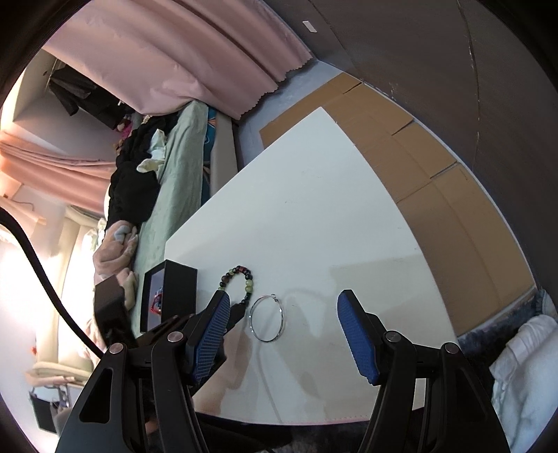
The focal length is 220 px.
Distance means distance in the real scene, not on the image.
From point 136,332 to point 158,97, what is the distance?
54.54 inches

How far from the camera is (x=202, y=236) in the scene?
1.185 feet

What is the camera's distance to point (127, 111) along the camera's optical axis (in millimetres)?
1683

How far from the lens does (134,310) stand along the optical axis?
19.68 inches

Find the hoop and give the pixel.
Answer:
(279, 315)

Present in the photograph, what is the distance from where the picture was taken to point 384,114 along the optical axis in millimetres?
721

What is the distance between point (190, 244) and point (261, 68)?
57.40 inches

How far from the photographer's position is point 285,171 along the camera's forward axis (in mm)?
274

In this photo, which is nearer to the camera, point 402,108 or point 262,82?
point 402,108

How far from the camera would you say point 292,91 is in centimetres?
124.0

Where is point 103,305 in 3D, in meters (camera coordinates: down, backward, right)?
(0.046, -0.106, -0.125)

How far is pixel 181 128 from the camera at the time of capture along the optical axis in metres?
0.919

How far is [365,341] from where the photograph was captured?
0.076m

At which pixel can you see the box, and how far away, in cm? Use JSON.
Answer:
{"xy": [180, 289], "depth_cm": 29.7}

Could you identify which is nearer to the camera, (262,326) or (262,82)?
(262,326)

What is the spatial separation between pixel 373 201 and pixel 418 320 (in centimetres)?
11.0

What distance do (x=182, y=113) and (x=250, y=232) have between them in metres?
1.290

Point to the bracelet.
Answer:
(249, 276)

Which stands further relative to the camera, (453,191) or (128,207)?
(128,207)

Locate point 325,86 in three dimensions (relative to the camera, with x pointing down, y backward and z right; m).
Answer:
(-0.927, -1.039, 0.260)
